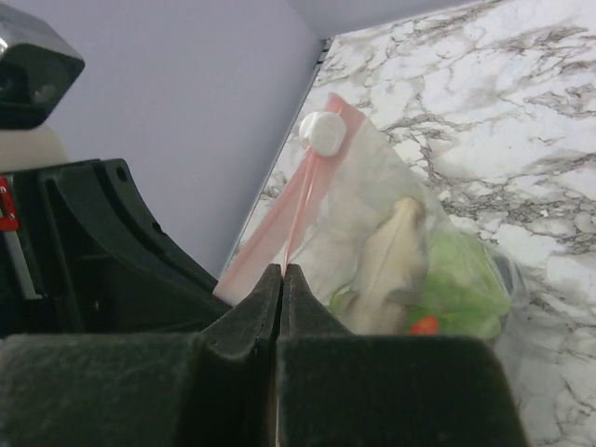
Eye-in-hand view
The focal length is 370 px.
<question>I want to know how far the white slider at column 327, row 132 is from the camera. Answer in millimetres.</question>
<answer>133 millimetres.</answer>
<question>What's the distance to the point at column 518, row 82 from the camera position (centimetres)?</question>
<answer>45.2 centimetres.</answer>
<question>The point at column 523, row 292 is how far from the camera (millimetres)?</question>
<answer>365 millimetres.</answer>
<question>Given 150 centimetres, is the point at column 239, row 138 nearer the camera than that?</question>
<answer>Yes.</answer>
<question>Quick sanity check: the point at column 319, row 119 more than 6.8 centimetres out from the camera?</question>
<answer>Yes.</answer>
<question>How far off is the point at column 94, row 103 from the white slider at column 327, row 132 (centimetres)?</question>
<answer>53.2 centimetres.</answer>
